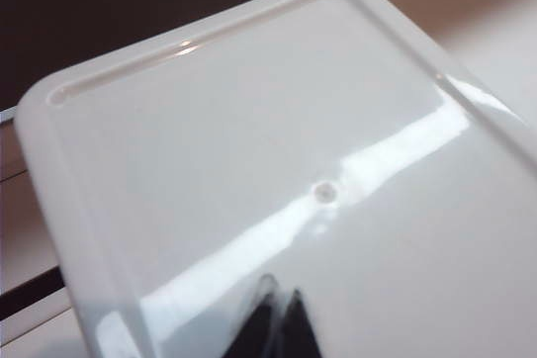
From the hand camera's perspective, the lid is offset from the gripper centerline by two centimetres up.
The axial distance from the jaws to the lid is four centimetres.
